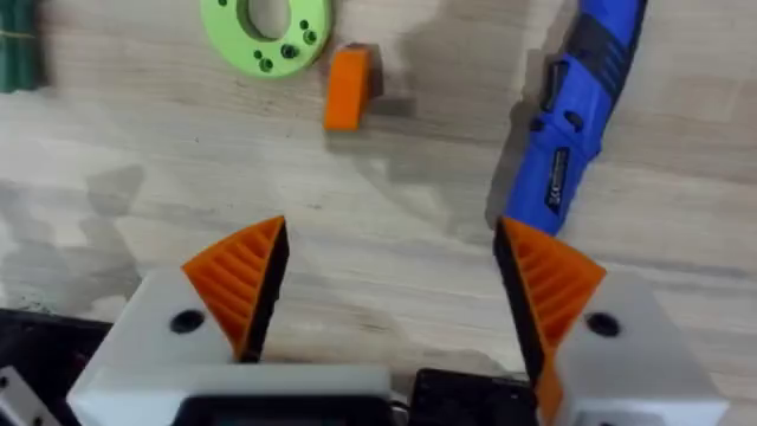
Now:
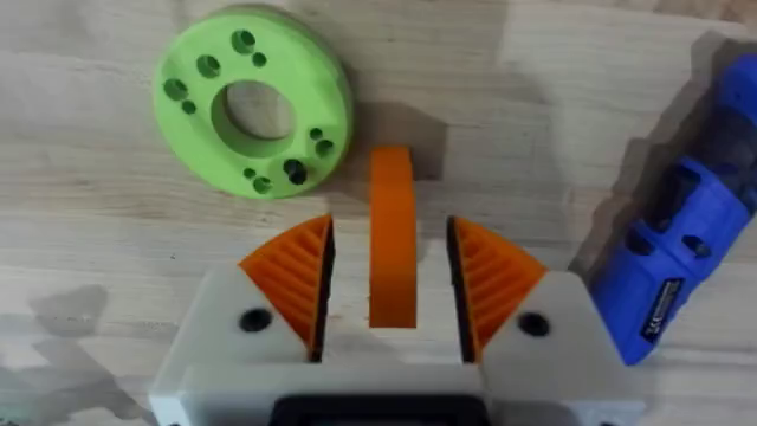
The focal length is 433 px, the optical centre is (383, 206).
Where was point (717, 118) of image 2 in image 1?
[577, 23]
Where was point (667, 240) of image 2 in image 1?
[554, 117]
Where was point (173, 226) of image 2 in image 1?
[200, 111]
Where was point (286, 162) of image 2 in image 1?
[283, 46]
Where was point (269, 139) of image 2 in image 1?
[273, 38]
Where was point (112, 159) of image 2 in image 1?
[166, 52]
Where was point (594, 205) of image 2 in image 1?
[510, 107]
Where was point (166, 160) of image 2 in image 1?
[202, 54]
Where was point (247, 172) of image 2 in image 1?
[256, 53]
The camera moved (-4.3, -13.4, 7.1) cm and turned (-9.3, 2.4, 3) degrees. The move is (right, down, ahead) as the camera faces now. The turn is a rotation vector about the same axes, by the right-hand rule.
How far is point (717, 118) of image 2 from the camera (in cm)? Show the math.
Match in image 1: (577, 23)
Lens distortion: small
Without the rotation = (577, 23) rotated by (9.3, -2.4, -3) degrees = (559, -73)
Parallax in y = -73 - 118 = -191 px
Pixels from centre = -73 - 206 = -279 px
Depth = (focal length * move down - pixels from centre * move ahead) / parallax = (433 * (-13.4) - (-279) * 7.1) / (-191) = (-5802.2 - (-1980.9)) / (-191) = -3821.3 / (-191) = 20.0 cm
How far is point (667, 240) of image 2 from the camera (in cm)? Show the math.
Match in image 1: (554, 117)
Lens distortion: small
Without the rotation = (554, 117) rotated by (9.3, -2.4, -3) degrees = (534, 34)
Parallax in y = 34 - 240 = -206 px
Pixels from centre = 34 - 206 = -172 px
Depth = (focal length * move down - pixels from centre * move ahead) / parallax = (433 * (-13.4) - (-172) * 7.1) / (-206) = (-5802.2 - (-1221.2)) / (-206) = -4581 / (-206) = 22.2 cm
